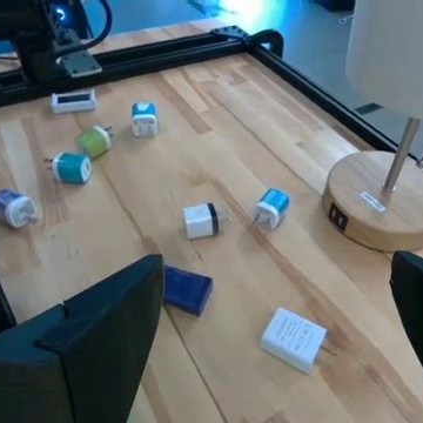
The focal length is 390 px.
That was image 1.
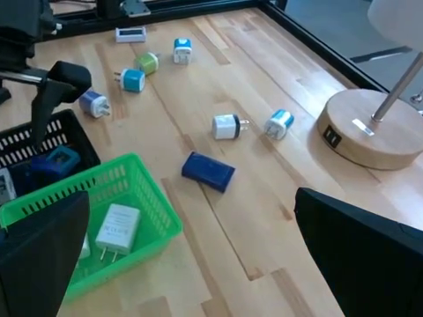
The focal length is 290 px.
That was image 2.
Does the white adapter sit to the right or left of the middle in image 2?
left
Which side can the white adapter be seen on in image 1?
right
